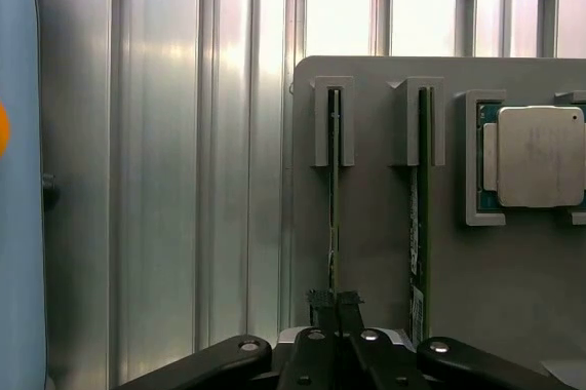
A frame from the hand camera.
estimated width of the square silver processor at (540, 147):
4 cm
